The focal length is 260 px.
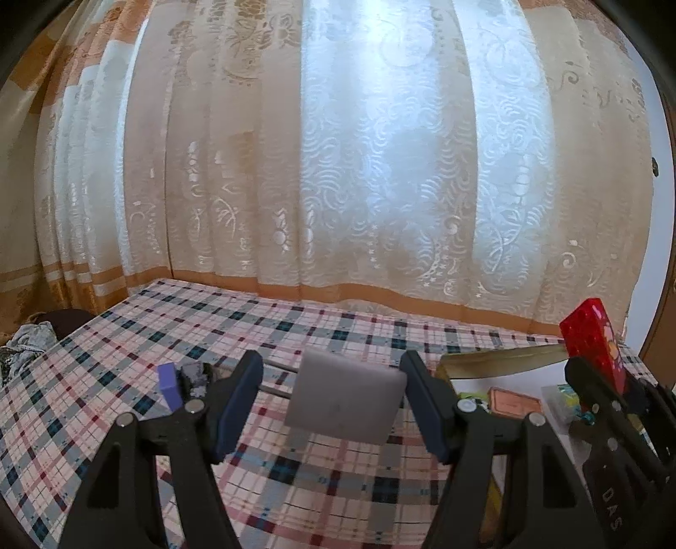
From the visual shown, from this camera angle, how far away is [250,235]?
1.418 feet

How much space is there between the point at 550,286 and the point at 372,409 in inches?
17.64

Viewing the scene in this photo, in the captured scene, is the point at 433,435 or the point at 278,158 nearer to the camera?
the point at 433,435

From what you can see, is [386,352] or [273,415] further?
[386,352]

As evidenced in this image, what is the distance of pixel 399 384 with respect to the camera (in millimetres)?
101

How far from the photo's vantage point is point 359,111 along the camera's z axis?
330mm

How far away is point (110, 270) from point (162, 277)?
0.660ft

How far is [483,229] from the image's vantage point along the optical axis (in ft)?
1.113

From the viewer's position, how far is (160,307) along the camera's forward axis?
0.398 m

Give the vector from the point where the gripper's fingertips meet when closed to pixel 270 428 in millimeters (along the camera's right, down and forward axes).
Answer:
(-56, 96, 81)

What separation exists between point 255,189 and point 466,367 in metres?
0.393

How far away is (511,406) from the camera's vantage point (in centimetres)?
20.2

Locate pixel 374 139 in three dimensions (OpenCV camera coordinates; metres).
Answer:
(0.070, -0.236, 0.355)

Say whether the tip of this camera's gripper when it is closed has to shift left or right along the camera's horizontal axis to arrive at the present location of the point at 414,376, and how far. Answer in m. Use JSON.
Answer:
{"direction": "right", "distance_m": 0.034}

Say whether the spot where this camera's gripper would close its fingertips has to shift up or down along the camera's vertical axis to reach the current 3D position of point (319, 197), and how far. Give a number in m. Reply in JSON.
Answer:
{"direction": "up", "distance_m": 0.170}

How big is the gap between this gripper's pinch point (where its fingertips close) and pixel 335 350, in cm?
20.9

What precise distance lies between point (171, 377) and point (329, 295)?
11.47 inches

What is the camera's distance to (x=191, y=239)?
457 mm

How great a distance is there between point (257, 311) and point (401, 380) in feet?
1.140

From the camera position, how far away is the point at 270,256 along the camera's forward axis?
0.432m

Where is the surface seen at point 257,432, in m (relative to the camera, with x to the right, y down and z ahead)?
(-0.068, 0.132, 0.206)

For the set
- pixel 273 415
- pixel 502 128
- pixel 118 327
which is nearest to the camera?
pixel 273 415

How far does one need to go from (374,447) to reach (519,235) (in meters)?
0.357

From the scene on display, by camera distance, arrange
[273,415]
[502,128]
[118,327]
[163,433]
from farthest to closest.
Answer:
[118,327] > [502,128] > [273,415] > [163,433]

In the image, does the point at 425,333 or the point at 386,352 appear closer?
the point at 386,352

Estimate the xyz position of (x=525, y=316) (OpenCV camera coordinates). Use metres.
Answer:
(0.352, 0.049, 0.368)

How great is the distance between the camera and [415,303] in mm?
418
